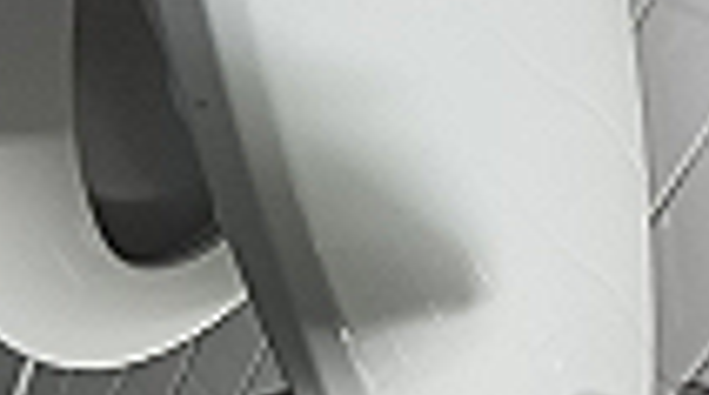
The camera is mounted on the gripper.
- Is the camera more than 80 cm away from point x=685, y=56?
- no
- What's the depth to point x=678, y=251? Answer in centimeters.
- roughly 41.5 cm
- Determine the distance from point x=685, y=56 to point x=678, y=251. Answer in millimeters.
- roughly 137 mm
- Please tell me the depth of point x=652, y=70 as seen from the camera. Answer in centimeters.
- roughly 41.2 cm
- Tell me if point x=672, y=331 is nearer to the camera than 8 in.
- no
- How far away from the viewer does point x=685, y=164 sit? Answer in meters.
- roughly 0.410 m
